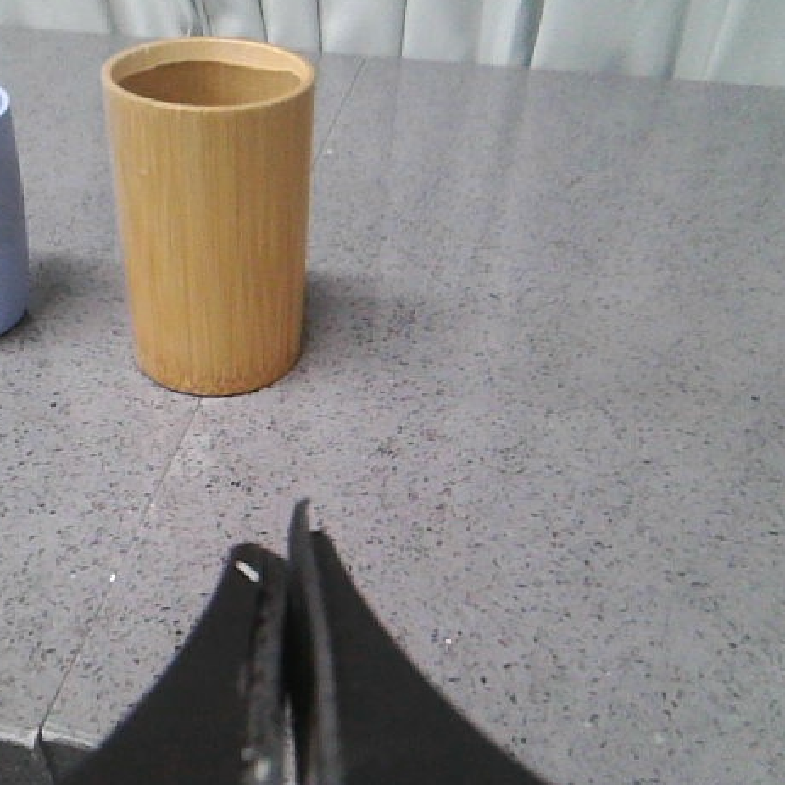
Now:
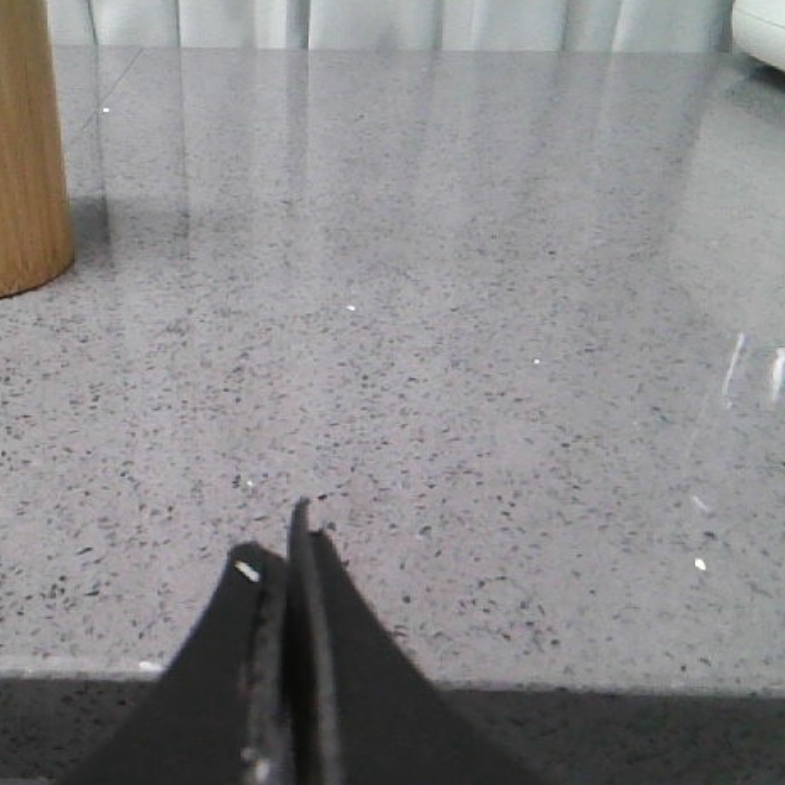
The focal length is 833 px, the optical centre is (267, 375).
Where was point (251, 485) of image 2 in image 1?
[447, 642]
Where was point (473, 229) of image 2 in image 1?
[678, 355]
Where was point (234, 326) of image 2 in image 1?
[439, 453]
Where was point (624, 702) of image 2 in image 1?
out of view
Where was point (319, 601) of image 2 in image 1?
on the gripper
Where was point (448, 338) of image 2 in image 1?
[638, 497]
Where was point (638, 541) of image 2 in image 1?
[780, 765]
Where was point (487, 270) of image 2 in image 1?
[685, 413]
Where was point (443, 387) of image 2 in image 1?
[626, 557]
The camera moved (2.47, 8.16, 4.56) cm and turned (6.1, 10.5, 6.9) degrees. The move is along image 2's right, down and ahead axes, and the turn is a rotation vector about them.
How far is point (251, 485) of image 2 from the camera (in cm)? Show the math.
Match in image 1: (447, 642)
Lens distortion: small
Corrected for the turn = (447, 642) rotated by (-6.1, -10.5, -6.9) degrees = (332, 720)
Parallax in y = 720 - 485 = 235 px
Pixels from centre = 720 - 375 = 345 px
Depth = (focal length * move down - pixels from centre * move ahead) / parallax = (833 * 8.16 - 345 * 4.56) / 235 = (6797.28 - 1573.2) / 235 = 5224.08 / 235 = 22.2 cm
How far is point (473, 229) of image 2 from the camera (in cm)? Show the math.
Match in image 1: (678, 355)
Lens distortion: small
Corrected for the turn = (678, 355) rotated by (-6.1, -10.5, -6.9) degrees = (503, 405)
Parallax in y = 405 - 229 = 176 px
Pixels from centre = 405 - 375 = 30 px
Depth = (focal length * move down - pixels from centre * move ahead) / parallax = (833 * 8.16 - 30 * 4.56) / 176 = (6797.28 - 136.8) / 176 = 6660.48 / 176 = 37.8 cm
